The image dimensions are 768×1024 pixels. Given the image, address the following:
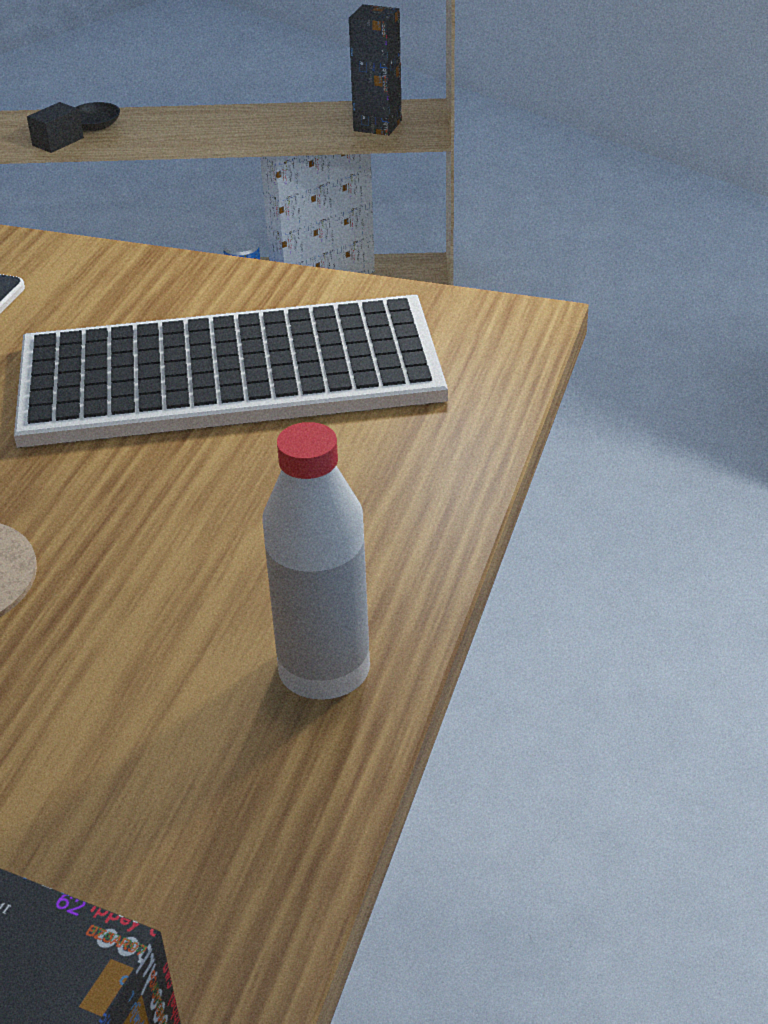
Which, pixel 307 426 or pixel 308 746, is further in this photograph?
pixel 308 746

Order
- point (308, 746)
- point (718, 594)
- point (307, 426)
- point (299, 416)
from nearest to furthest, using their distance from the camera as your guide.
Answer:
point (307, 426)
point (308, 746)
point (299, 416)
point (718, 594)

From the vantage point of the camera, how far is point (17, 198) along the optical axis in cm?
305.4

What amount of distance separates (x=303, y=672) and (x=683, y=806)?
108.8 centimetres

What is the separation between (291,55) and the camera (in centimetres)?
363.2

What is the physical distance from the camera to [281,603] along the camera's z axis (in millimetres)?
750

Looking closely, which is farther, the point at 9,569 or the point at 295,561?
the point at 9,569

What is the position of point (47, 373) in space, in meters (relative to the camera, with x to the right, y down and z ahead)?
(-0.242, -0.099, 1.016)

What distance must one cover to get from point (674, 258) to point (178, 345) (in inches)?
75.66

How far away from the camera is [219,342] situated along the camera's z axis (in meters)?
1.043

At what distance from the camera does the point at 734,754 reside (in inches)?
71.07

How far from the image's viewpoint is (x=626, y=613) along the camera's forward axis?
2010 mm

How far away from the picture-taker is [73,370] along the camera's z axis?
1.018 metres

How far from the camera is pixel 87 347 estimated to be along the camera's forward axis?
104.0cm

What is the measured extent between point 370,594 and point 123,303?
15.64 inches

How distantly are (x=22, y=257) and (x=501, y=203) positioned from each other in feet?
6.324

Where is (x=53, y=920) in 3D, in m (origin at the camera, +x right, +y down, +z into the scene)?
(-0.135, 0.167, 0.578)

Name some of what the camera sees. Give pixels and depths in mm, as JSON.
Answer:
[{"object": "bottle", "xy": [316, 568], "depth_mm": 724}]
